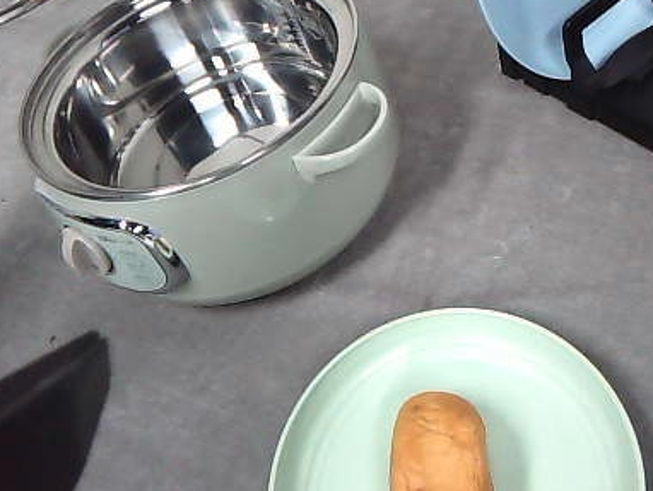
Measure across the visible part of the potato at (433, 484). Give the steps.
True size ≈ 5.0 cm
Opposite edges: (390, 484), (491, 484)
Size in pixels = 491 - 390 = 101 px
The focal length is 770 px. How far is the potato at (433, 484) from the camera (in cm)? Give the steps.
Depth = focal length · true size / size in pixels = 770 · 5.0 / 101 = 38.1 cm
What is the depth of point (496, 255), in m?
0.53
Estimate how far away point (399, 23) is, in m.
0.73
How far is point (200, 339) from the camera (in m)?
0.54
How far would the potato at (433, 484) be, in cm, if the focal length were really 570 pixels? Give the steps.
Depth = focal length · true size / size in pixels = 570 · 5.0 / 101 = 28.2 cm
